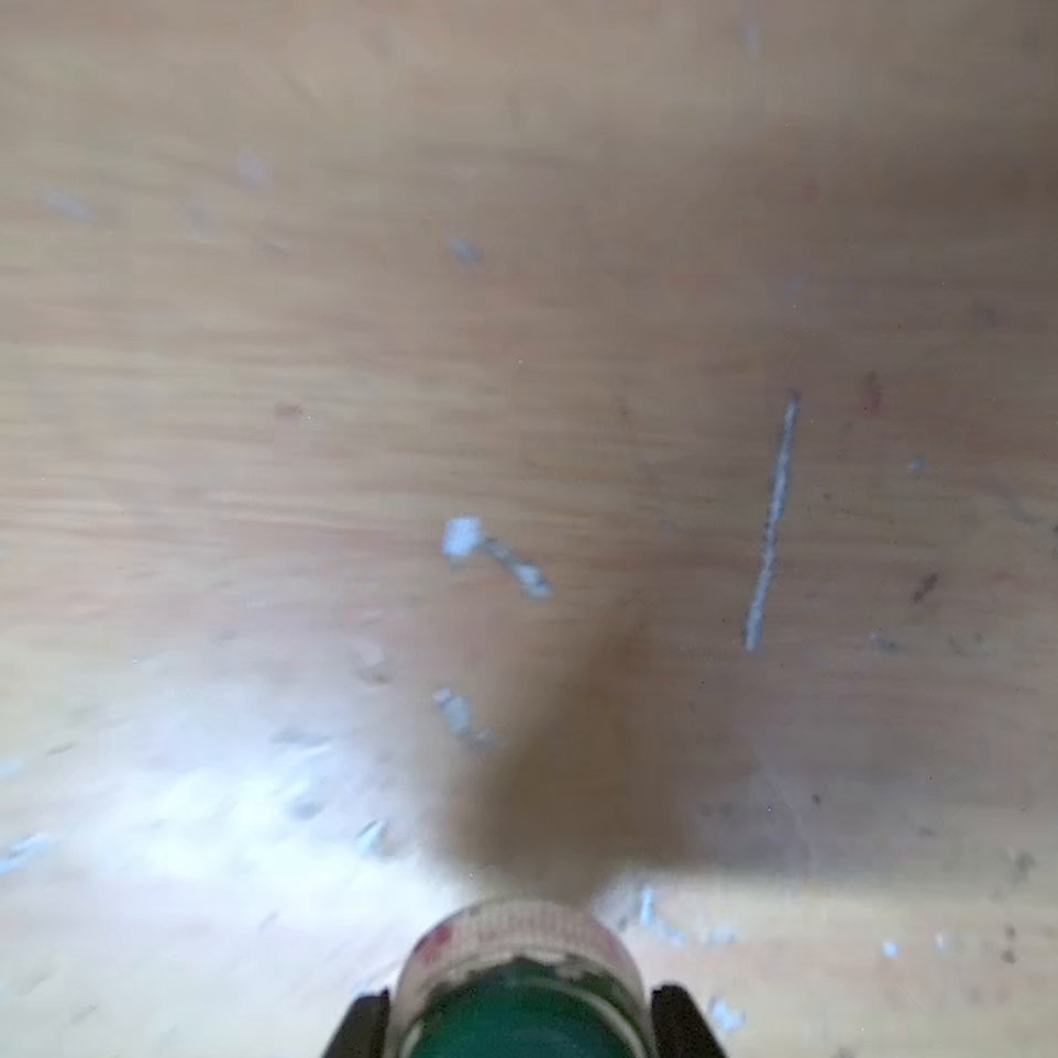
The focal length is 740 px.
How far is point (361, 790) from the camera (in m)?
0.111
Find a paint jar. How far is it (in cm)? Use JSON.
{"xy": [518, 1049], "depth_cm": 7.8}
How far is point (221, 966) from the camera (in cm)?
12.1
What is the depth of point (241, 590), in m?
0.104
